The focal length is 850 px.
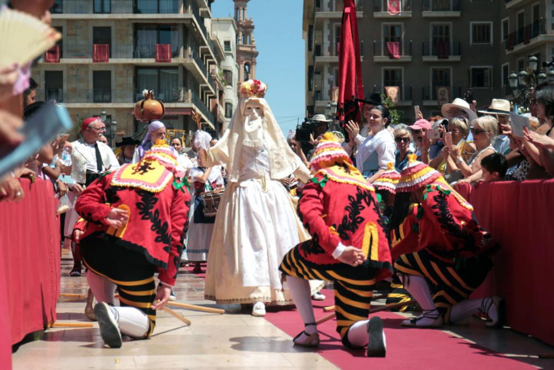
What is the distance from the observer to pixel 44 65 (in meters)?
55.2

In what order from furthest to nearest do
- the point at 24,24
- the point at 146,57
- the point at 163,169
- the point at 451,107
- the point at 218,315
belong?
the point at 146,57 → the point at 451,107 → the point at 218,315 → the point at 163,169 → the point at 24,24

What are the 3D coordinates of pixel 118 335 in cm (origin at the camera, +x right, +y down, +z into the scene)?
(-113, 107, 606)

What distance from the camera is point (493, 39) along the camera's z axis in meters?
56.6

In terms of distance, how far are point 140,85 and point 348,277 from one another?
171 ft

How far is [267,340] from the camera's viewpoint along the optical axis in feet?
22.1

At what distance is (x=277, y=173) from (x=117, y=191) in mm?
2761

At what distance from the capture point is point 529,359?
5.86 meters

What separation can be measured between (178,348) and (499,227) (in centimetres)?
310

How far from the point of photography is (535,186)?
264 inches

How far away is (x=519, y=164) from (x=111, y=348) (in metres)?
3.89

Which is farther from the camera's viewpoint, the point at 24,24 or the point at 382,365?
the point at 382,365

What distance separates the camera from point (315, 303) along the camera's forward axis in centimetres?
934

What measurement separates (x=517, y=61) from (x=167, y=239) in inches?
1971

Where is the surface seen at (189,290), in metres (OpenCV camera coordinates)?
(-1.10, 1.32, 10.70)

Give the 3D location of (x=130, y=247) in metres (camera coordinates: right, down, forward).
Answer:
(-1.07, 0.46, 6.23)

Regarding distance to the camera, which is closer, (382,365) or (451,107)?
(382,365)

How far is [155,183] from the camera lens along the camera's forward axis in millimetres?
6434

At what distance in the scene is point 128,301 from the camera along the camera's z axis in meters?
6.37

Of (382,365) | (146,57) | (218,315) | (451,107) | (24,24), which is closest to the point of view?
(24,24)

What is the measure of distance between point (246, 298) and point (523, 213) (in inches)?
114

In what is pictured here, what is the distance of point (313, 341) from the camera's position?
6.27 m

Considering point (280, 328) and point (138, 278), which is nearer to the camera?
point (138, 278)
